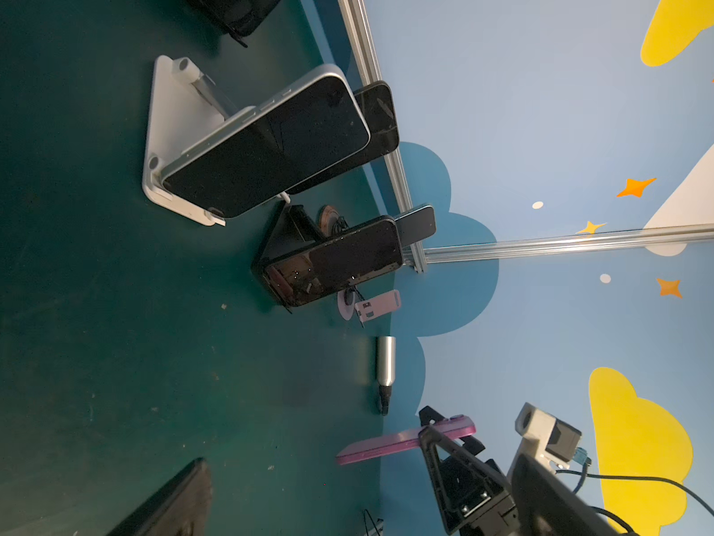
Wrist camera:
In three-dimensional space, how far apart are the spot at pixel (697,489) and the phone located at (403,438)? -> It's about 79.1 cm.
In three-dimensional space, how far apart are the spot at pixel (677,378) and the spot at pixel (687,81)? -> It's about 61.1 cm.
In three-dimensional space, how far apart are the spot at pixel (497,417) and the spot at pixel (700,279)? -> It's about 64.8 cm.
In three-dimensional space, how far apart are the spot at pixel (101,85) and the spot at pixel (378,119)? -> It's about 22.1 cm.
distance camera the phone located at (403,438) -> 30.8 cm, roughly.
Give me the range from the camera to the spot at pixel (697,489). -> The camera is 59.2 cm from the spot at pixel (697,489).
